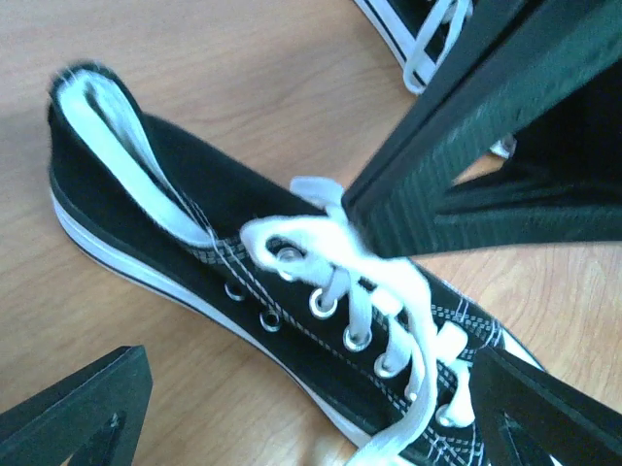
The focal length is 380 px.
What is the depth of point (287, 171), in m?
0.214
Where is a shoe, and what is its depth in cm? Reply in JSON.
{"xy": [379, 339], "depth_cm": 12.9}
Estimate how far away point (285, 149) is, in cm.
22.0
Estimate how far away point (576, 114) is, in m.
0.096
